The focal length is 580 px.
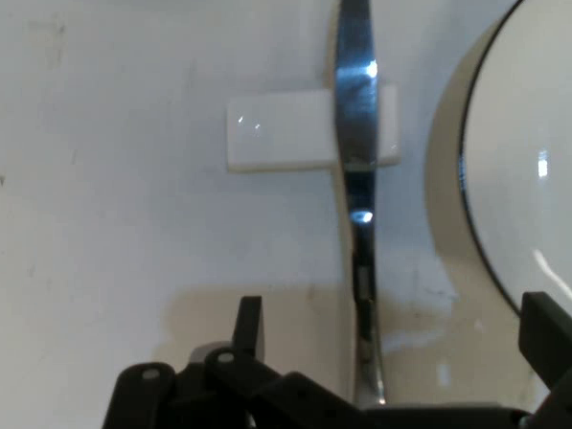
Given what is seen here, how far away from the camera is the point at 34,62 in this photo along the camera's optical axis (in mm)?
280

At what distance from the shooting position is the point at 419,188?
0.248 metres

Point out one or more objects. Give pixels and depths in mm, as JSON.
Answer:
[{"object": "knife", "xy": [360, 172], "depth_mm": 240}, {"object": "plate", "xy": [533, 172], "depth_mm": 232}]

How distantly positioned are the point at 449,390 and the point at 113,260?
0.158 meters

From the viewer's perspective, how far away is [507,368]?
23.9 cm

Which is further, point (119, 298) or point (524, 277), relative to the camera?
point (119, 298)

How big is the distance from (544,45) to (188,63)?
0.496 ft

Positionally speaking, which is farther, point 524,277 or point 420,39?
point 420,39

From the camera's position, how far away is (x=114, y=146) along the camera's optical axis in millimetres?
271

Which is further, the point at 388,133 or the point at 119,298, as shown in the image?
the point at 119,298

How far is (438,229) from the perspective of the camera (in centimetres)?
24.6

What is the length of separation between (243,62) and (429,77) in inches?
3.26

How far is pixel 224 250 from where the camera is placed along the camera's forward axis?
260 millimetres

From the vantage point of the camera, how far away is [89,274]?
10.58 inches

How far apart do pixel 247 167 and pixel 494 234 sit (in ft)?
0.338

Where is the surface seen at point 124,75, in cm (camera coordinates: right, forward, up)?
(-7.6, 27.3, 6.6)

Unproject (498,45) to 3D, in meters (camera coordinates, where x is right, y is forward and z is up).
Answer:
(0.078, 0.215, 0.062)

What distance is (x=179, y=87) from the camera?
269 millimetres
